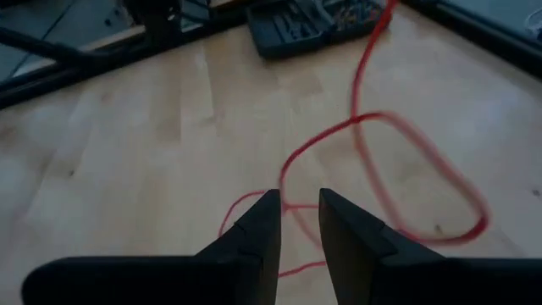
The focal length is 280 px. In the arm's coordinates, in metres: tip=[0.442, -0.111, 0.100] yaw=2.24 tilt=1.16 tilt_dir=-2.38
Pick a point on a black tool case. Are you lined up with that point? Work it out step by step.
Black tool case: at (294, 25)
Spot straight below the gripper: (321, 287)
Gap right in the image ≈ 0.008 m, ignoring height (the point only appears left of the landing spot because of the viewpoint)
Gap up in the image ≈ 0.355 m
Image right, in the arm's axes = (cos(yaw), sin(yaw)) = (cos(2.24), sin(2.24)) = (-0.620, 0.784)
Image up, in the arm's axes = (-sin(yaw), cos(yaw)) = (-0.784, -0.620)
Move = gap right × image right + gap up × image up = 0.008 × (-0.620, 0.784) + 0.355 × (-0.784, -0.620) = (-0.283, -0.214) m
New position = tip + move = (0.442, -0.111) + (-0.283, -0.214) = (0.159, -0.325) m
Length of the move = √((-0.283)² + (-0.214)²) = 0.355 m
Lined up (within 0.02 m)? 0.355 ≥ 0.02, so no
